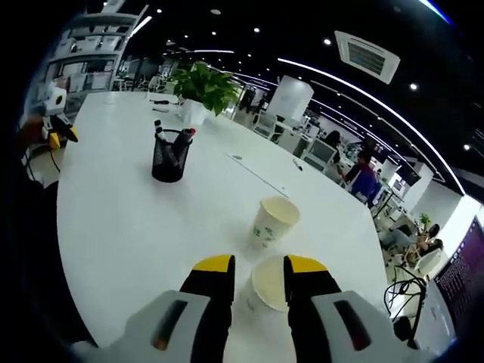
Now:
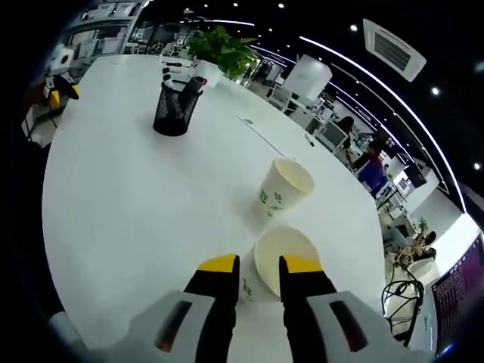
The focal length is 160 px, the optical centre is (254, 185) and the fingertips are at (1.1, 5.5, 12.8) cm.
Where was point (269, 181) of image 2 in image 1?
[259, 219]
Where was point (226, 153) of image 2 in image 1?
[219, 194]
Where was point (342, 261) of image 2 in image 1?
[342, 274]
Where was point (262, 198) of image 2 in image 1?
[256, 232]
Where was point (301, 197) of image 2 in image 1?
[288, 227]
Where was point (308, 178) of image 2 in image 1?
[294, 209]
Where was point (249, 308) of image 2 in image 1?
[253, 321]
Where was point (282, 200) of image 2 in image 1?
[273, 232]
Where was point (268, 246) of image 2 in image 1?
[264, 272]
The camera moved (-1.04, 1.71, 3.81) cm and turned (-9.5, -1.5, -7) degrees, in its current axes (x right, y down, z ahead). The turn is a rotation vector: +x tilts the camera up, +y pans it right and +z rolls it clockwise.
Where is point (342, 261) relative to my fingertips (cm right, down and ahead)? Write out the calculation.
Same point in image 1: (342, 274)
Lens distortion: too large to triangulate
Depth ≈ 27.2 cm
Right of the camera ≈ 18.8 cm
Down from the camera ≈ 16.1 cm
From the fingertips = (right, down, depth) − fingertips = (18.8, 16.1, 27.2) − (1.1, 5.5, 12.8) = (17.7, 10.6, 14.4) cm
Between the fingers? no
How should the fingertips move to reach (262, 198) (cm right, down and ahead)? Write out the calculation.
Same point in image 1: (256, 232)
Lens distortion: small
With the camera's turn undone = (256, 232) rotated by (9.5, 1.5, 7) degrees = (256, 204)
Parallax in x = 256 − 262 = -6 px, too small to triangulate
Depth ≈ 23.7 cm
Right of the camera = (x − centre x) × depth / focal length = (262 − 254) × 23.7 / 160 = 1.2 cm
Down from the camera = (y − centre y) × depth / focal length = (198 − 185) × 23.7 / 160 = 1.9 cm
From the fingertips = (right, down, depth) − fingertips = (1.2, 1.9, 23.7) − (1.1, 5.5, 12.8) = (0.1, -3.6, 10.9) cm
Between the fingers? no
